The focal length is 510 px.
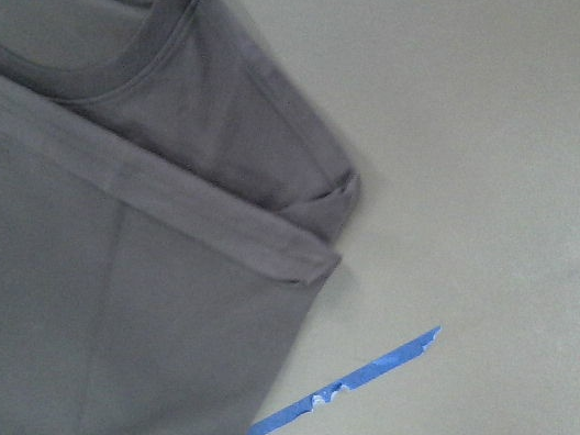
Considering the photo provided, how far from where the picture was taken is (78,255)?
33.9 cm

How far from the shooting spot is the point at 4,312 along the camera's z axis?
365 millimetres

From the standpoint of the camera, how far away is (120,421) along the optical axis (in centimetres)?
36.1

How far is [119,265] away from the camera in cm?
33.4

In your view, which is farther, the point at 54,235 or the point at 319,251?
the point at 54,235

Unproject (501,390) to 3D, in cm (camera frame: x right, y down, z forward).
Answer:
(12.3, 10.1, 30.3)

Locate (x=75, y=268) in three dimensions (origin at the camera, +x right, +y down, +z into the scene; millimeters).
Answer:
(-146, 35, 343)

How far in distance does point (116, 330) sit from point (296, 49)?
0.719ft

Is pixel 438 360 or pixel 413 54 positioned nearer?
pixel 413 54

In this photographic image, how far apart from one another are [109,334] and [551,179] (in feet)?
0.951

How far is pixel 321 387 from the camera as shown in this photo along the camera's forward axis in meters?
0.328

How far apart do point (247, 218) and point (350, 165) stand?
0.069 meters

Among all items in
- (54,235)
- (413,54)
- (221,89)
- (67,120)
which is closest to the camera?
(413,54)

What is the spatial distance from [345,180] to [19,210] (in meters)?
0.222

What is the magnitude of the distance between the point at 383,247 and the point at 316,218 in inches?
1.65

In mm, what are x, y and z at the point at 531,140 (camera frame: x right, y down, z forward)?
(123, -40, 263)

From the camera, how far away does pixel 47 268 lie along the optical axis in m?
0.348

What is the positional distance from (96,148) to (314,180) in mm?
139

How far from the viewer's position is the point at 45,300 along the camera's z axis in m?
0.355

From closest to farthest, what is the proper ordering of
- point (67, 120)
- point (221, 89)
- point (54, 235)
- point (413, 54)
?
1. point (413, 54)
2. point (221, 89)
3. point (67, 120)
4. point (54, 235)

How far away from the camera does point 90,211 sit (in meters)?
0.328

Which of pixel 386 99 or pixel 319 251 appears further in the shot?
pixel 319 251

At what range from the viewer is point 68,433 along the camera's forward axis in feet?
1.231
